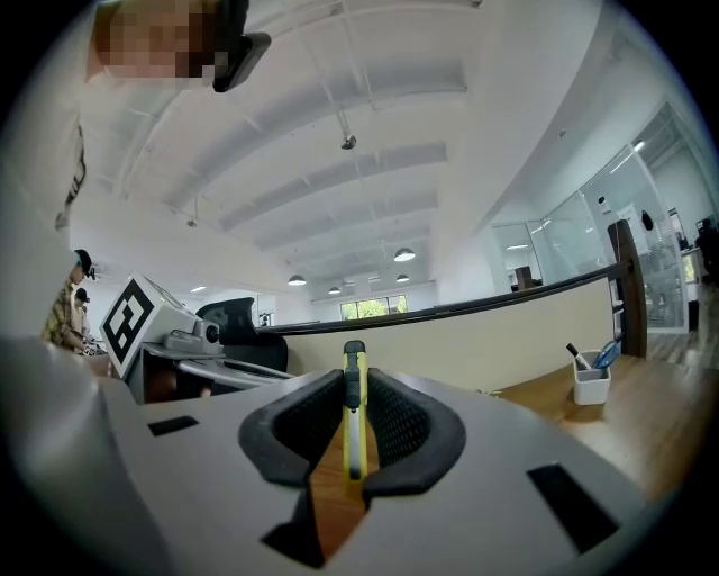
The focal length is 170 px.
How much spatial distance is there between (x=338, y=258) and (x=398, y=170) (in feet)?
10.94

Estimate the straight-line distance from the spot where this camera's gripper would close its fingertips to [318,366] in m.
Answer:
0.54

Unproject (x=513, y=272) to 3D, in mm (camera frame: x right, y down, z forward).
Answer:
(3112, -244, 2696)

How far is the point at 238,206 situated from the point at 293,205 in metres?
1.30

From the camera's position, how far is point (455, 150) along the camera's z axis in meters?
2.31

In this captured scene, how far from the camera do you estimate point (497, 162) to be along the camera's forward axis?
4.750ft

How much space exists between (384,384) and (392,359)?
0.47 metres

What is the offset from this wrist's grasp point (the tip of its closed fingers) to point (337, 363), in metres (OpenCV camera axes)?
(-0.066, 0.220, 0.448)

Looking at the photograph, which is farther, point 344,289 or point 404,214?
point 344,289

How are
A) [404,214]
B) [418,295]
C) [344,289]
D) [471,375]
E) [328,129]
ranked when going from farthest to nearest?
[344,289], [418,295], [404,214], [328,129], [471,375]

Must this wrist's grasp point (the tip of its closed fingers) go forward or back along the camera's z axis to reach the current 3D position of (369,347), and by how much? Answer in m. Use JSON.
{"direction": "forward", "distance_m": 0.434}

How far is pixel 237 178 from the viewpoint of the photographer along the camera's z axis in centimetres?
242.5

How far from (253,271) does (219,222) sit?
6.005 feet

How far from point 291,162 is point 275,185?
67.0 centimetres

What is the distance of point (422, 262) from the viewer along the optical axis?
18.602 feet

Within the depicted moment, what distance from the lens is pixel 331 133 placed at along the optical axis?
2.04m

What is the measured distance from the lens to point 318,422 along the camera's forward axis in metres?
0.08

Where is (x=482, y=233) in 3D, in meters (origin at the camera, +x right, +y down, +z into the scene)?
(2.473, -1.030, 2.874)

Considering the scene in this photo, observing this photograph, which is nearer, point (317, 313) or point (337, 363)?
point (337, 363)

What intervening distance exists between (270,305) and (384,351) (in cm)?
590.6

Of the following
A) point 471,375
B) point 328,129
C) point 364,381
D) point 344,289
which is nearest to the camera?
point 364,381

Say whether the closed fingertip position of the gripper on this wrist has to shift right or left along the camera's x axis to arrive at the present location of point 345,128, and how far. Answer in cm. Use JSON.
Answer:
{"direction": "left", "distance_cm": 14.3}

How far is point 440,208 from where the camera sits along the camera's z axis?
384.4 centimetres

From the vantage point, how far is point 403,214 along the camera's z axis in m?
4.16

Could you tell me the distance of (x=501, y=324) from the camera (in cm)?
44.6

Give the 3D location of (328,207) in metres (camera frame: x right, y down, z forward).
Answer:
(-0.705, -1.822, 3.759)

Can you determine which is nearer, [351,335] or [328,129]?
[351,335]
